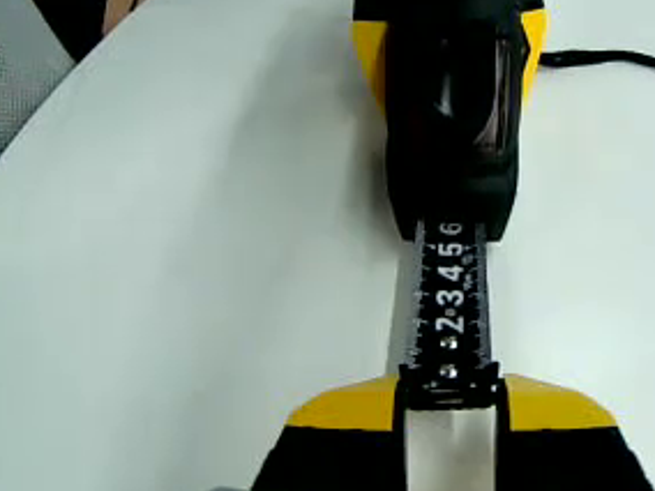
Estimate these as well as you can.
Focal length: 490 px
Input: How much distance lies between point (42, 139) and the thin black strap at (621, 56), point to point?
Output: Roughly 363 millimetres.
Input: Depth of the thin black strap at (621, 56) from the viewer?
Output: Estimated at 232 millimetres.
Input: Order point (116, 369) and point (589, 74) by distance to the camera: which is closest?
Output: Point (116, 369), I think.
Input: Does point (114, 323) appear closer to the camera than point (206, 42) in this picture? Write 1 for yes and 0 for no.
Output: 1
Input: I need to know: is point (307, 383) nearer the camera than point (42, 139) is? Write 1 for yes and 0 for no.
Output: 1
